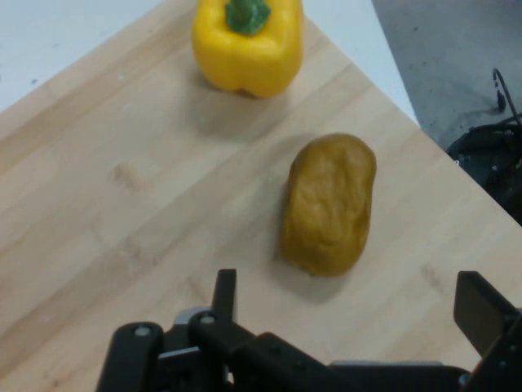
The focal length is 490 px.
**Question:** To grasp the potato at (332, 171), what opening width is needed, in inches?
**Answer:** about 2.0 in

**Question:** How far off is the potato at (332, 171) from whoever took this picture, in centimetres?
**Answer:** about 30.1 cm

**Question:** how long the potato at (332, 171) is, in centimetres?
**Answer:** about 9.0 cm

